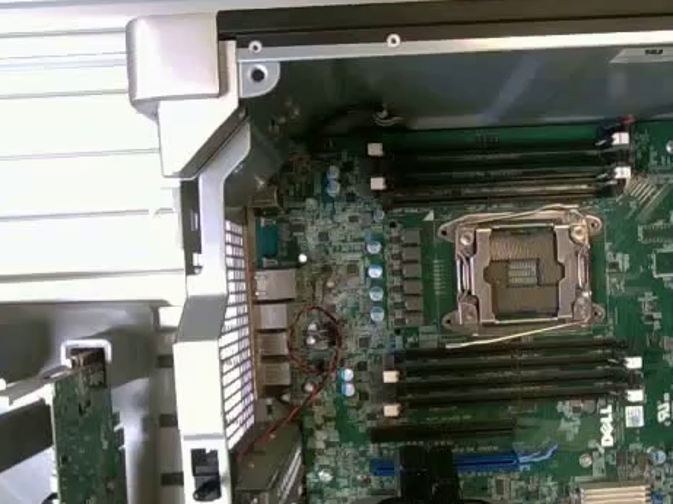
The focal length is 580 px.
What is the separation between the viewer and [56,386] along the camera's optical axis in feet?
0.992

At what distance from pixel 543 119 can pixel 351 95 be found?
0.438ft

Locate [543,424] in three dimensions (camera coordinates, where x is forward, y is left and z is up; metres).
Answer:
(0.345, -0.130, -0.108)

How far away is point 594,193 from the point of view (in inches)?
13.61

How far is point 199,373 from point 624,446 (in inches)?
10.89

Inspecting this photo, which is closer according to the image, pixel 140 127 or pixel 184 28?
pixel 184 28

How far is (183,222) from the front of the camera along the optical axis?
22.9 cm

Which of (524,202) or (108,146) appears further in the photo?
(108,146)

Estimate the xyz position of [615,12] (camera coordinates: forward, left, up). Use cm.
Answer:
(21.4, -10.5, 9.0)

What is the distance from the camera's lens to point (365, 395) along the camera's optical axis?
354 mm

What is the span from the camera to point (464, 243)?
34.8cm

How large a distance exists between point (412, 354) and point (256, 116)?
18.1cm

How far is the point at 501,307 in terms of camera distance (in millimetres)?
348

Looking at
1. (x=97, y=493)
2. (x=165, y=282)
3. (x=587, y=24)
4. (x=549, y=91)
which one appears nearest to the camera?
(x=587, y=24)

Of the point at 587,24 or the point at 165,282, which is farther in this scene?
the point at 165,282

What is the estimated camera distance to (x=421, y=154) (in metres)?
0.356

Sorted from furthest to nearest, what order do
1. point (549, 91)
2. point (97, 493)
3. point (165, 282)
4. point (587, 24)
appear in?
point (165, 282) → point (97, 493) → point (549, 91) → point (587, 24)

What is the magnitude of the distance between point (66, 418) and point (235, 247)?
0.128 m

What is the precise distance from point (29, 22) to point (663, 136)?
1.362 feet

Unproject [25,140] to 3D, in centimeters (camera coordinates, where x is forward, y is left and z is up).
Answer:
(39.9, 20.4, 7.2)

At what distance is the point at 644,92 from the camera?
293 mm

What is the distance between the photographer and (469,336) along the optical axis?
0.349m

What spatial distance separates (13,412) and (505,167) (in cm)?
32.9
